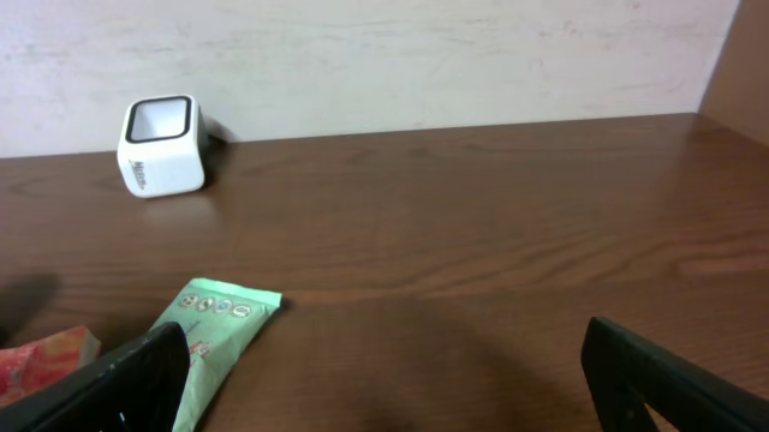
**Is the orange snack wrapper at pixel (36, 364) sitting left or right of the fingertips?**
left

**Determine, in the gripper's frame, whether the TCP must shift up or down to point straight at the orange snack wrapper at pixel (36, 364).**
Down.

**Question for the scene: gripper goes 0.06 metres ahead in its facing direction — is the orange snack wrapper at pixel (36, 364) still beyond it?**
Yes.

